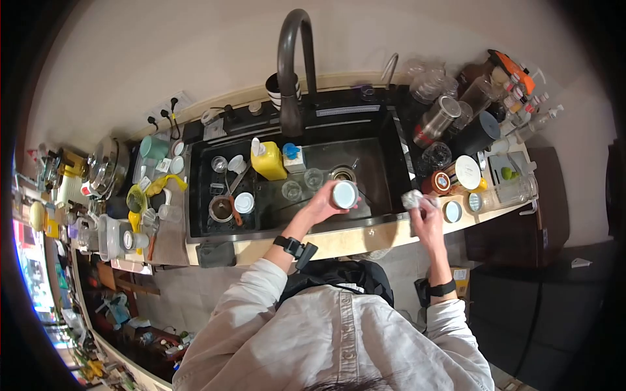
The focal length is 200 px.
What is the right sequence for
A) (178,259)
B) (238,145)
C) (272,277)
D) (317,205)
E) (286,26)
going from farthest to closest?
1. (238,145)
2. (178,259)
3. (317,205)
4. (272,277)
5. (286,26)

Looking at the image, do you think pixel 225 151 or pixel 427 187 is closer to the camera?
pixel 427 187

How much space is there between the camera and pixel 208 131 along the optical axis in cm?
59.7

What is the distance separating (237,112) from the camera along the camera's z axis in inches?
22.27

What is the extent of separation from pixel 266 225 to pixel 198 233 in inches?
11.13

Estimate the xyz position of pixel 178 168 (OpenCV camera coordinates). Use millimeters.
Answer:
(-476, -76, 564)

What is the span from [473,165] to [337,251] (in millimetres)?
485

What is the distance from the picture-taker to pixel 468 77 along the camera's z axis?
462mm

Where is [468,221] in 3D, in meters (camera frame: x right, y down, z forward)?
(0.503, 0.104, 0.524)

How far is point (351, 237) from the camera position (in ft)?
1.766

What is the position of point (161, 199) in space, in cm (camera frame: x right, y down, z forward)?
(-53.2, 3.1, 53.1)

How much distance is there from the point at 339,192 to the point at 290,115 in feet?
0.745

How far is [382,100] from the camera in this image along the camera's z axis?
0.586m

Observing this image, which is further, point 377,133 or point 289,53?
point 377,133

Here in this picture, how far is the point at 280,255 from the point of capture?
38.7 cm

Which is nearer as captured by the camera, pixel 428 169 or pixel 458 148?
pixel 458 148

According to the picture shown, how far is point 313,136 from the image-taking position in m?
0.769

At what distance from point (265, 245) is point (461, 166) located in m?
0.610

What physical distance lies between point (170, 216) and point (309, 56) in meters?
0.632

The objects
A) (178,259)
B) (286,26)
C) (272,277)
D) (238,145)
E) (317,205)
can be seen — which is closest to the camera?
(286,26)

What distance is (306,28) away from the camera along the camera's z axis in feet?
1.041

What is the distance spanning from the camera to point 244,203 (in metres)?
0.612

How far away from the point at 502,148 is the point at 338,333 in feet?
2.716
